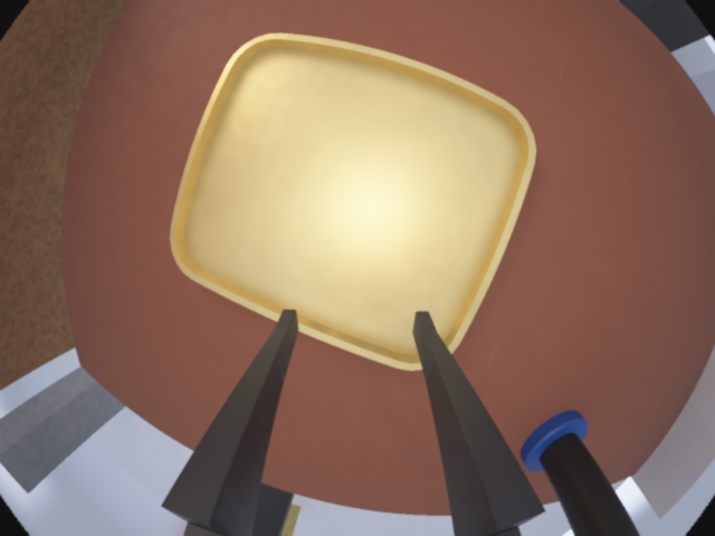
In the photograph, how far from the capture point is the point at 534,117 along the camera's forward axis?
0.151 meters

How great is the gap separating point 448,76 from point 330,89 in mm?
85

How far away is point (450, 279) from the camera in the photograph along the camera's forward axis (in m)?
0.180

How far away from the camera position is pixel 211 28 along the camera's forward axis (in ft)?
0.501

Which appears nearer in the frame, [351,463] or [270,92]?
[270,92]

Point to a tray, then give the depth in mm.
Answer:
(351,192), 174 mm

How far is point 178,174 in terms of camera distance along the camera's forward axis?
0.185m

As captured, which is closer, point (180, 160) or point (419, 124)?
point (419, 124)

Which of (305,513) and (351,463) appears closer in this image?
(351,463)

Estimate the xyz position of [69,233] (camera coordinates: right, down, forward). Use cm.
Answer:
(-42.2, -5.0, 21.6)

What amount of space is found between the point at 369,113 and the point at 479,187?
0.305ft

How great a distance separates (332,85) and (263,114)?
0.185 feet

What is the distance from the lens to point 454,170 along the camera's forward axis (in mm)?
165

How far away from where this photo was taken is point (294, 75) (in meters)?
0.159

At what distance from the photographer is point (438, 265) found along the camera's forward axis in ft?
0.587

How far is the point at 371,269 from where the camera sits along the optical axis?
0.603ft

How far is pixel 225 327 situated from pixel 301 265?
0.096 metres

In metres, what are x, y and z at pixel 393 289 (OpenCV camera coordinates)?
(0.026, 0.015, 0.185)
